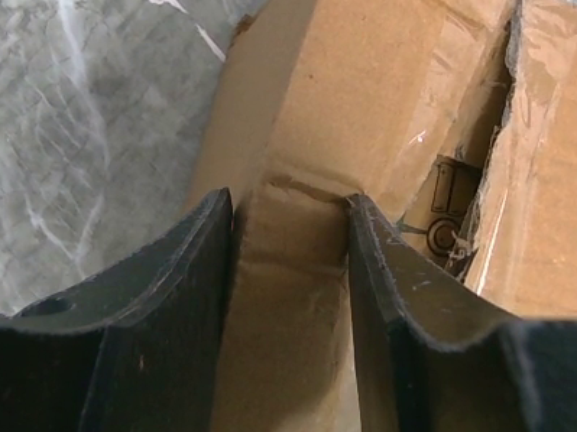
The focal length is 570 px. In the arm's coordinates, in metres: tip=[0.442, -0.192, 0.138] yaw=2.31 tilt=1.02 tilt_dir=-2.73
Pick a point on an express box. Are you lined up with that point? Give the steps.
Express box: pixel (431, 78)
Where the gripper would land if lowered straight down: (290, 206)
Gap right in the image ~ 0.034 m
Gap up in the image ~ 0.034 m
Image right, in the arm's axes = (cos(yaw), sin(yaw)) = (cos(2.31), sin(2.31)) = (-0.674, 0.739)
Image up, in the arm's axes = (-sin(yaw), cos(yaw)) = (-0.739, -0.674)
Move = gap right * image right + gap up * image up = 0.034 * (-0.674, 0.739) + 0.034 * (-0.739, -0.674) = (-0.048, 0.002) m
Goal = tip + move = (0.442, -0.192) + (-0.048, 0.002) = (0.394, -0.190) m
Distance to move = sqrt((-0.048)**2 + 0.002**2) = 0.048 m
Lined up (within 0.02 m)? 0.048 >= 0.02, so no
